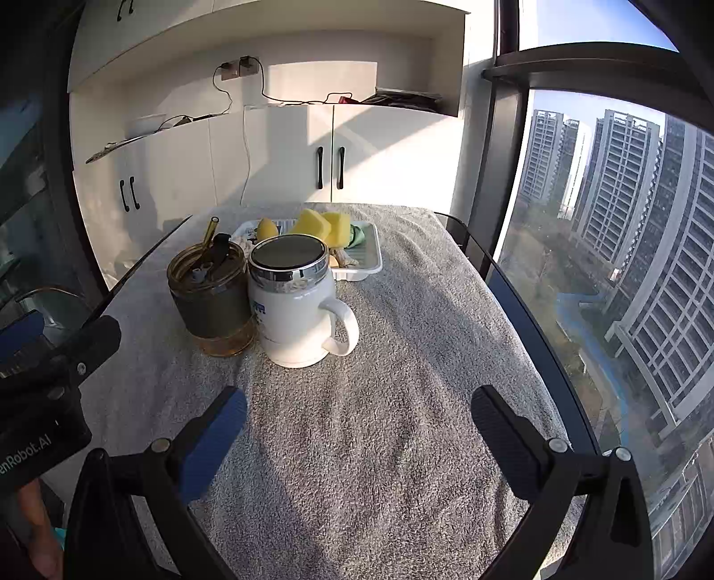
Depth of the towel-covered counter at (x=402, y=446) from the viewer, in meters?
0.22 meters
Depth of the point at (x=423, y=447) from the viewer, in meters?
0.22 meters
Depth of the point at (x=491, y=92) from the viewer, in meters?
0.53 meters
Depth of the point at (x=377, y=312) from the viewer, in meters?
0.36 meters
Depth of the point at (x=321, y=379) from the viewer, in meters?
0.28 meters
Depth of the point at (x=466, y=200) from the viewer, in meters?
0.78 meters
